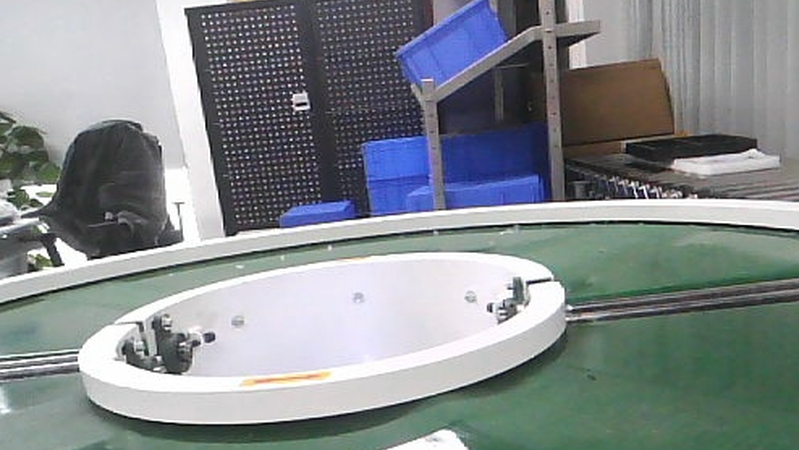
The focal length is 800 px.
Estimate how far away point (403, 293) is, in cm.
129.7
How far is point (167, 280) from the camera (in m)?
1.572
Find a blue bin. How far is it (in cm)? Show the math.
Location: (468, 34)
Edge pixels: (405, 75), (498, 16)
Size in the image = √((498 − 405)² + (75 − 16)²) = 110 px
Physical size ≈ 36.8 cm
Distance = focal length × physical size / size in the image = 800 × 36.8 / 110 = 267.6 cm
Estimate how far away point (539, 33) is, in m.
2.501
